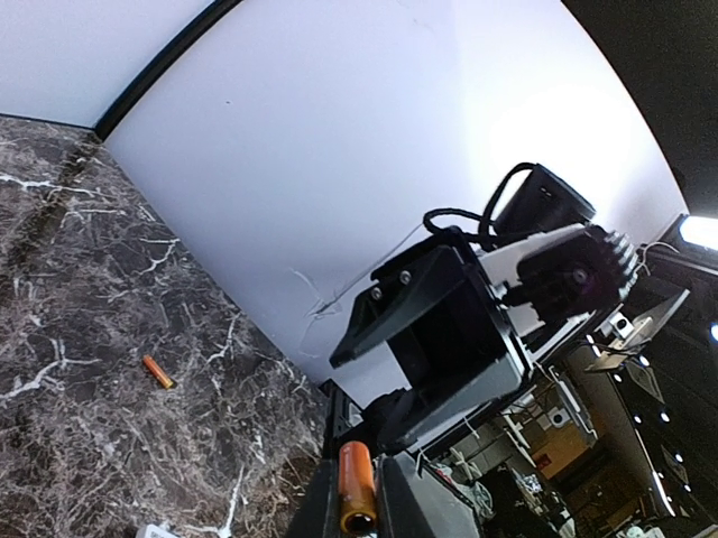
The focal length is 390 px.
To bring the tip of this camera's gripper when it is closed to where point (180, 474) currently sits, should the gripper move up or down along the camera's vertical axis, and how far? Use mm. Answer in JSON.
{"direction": "down", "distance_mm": 139}

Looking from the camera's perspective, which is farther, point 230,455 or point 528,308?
point 230,455

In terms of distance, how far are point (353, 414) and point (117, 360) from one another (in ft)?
1.667

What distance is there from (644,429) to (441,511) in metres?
5.825

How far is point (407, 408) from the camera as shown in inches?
7.28

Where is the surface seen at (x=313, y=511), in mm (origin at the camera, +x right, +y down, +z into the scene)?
(-7, 48, 67)

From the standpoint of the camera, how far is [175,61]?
65.8 centimetres

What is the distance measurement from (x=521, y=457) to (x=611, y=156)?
13.451 feet

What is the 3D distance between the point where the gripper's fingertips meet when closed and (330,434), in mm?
546

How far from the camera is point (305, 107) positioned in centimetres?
68.0

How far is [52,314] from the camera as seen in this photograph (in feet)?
0.976

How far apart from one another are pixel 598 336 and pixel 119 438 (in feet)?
2.995

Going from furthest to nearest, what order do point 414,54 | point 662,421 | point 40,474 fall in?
point 662,421
point 414,54
point 40,474

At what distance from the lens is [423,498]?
2.250ft

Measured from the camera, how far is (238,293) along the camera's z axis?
0.741 m

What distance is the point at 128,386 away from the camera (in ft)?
1.085

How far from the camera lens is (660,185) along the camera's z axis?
687 mm

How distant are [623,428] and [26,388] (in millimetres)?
6412

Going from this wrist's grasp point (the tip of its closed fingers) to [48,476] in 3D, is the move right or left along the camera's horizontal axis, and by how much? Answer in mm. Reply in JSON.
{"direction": "left", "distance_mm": 221}

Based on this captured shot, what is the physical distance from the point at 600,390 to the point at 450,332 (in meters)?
6.485

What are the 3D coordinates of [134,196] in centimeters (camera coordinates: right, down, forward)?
(-38.0, -13.1, 59.9)

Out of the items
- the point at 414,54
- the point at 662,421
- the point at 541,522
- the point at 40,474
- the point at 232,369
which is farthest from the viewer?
the point at 662,421

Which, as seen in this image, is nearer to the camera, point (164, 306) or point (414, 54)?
point (164, 306)

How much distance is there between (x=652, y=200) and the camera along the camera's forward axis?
69.7 cm

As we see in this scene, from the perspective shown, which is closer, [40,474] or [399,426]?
[399,426]

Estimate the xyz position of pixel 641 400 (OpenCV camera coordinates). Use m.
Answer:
(4.483, 1.999, 4.511)

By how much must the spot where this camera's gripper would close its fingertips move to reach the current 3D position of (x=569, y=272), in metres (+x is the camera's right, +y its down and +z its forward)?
(0.094, -0.053, 0.058)
